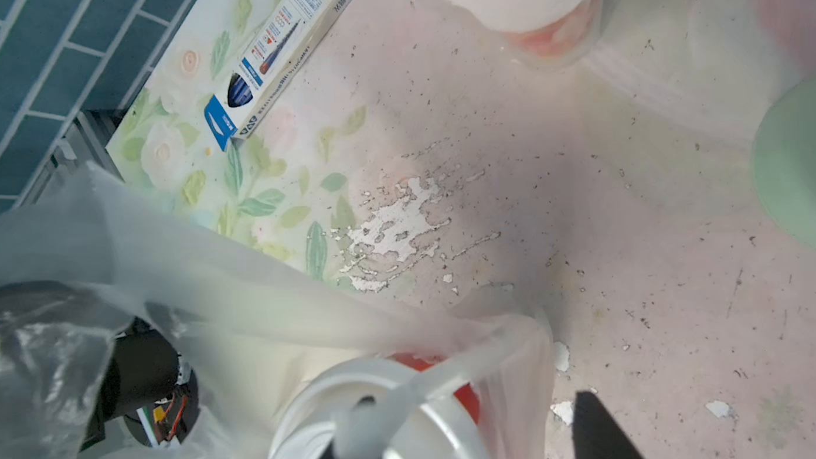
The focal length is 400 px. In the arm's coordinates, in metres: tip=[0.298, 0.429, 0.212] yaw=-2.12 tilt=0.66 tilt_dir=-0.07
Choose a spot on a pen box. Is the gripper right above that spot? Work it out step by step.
Pen box: pixel (282, 47)
Going straight down, the gripper lands at: (563, 294)
Gap right in the picture ≈ -0.244 m
Gap up in the picture ≈ 0.194 m
Picture right, in the arm's axes = (cos(yaw), sin(yaw)) = (cos(-2.12), sin(-2.12)) = (-0.522, -0.853)
Picture up, in the arm's axes = (-sin(yaw), cos(yaw)) = (0.853, -0.522)
Move = gap right * picture right + gap up * picture up = -0.244 * (-0.522, -0.853) + 0.194 * (0.853, -0.522) = (0.293, 0.107) m
New position = tip + move = (0.298, 0.429) + (0.293, 0.107) = (0.591, 0.536) m
Distance to move = sqrt(0.293^2 + 0.107^2) = 0.312 m
Lined up (within 0.02 m)? 0.312 >= 0.02, so no
